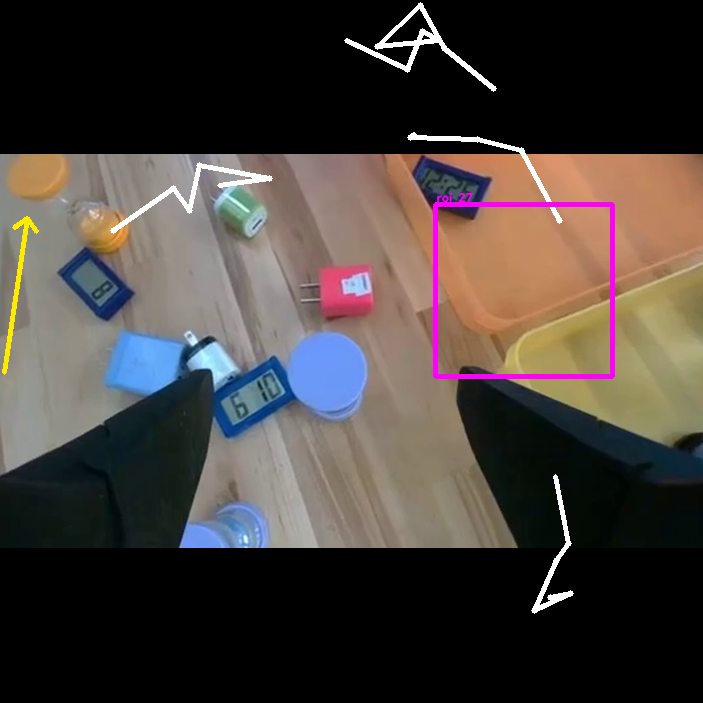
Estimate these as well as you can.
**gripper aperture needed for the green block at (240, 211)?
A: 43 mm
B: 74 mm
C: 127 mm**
A: 43 mm

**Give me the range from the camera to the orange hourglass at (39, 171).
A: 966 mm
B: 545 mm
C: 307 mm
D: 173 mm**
C: 307 mm

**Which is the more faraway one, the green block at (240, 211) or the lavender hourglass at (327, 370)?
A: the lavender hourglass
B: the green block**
B: the green block

